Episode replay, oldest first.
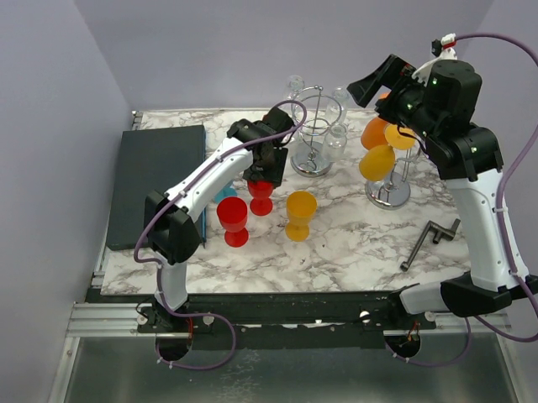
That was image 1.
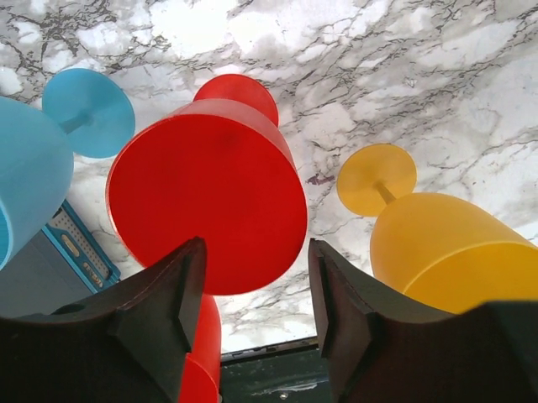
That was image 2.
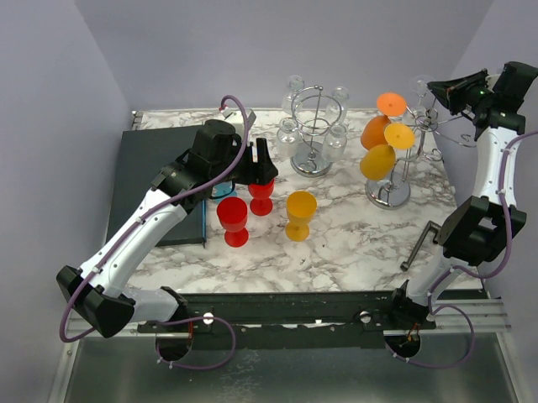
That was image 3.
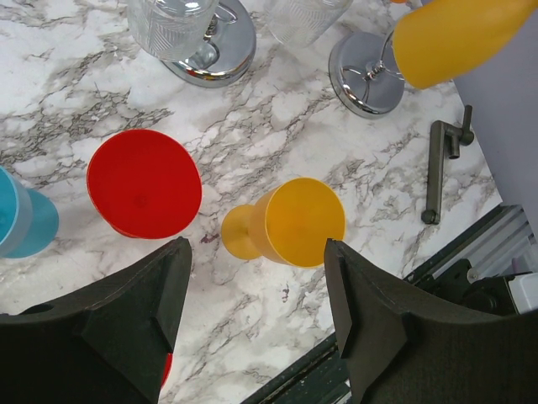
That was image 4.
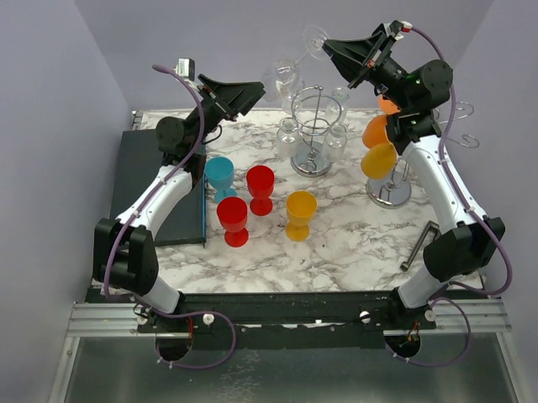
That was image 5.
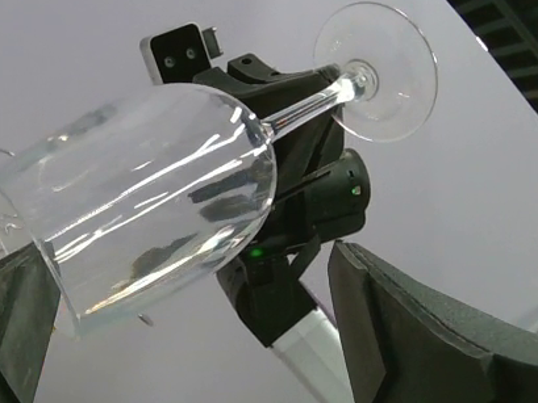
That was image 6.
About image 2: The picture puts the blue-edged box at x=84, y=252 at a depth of 12.3 inches.
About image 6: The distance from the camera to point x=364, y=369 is 4.8 inches.
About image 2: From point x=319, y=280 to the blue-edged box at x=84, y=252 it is 10.6 inches.
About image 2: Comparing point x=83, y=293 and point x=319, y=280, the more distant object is point x=83, y=293.
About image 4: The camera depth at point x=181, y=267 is 5.3 inches.
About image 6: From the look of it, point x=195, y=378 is 32.4 inches from the camera.
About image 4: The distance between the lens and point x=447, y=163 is 24.7 inches.
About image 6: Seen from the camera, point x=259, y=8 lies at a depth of 30.0 inches.
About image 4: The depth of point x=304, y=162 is 19.6 inches.
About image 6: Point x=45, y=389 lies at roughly 31.1 inches from the camera.
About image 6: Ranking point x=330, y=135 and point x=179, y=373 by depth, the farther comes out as point x=179, y=373.
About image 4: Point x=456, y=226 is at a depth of 24.3 inches.
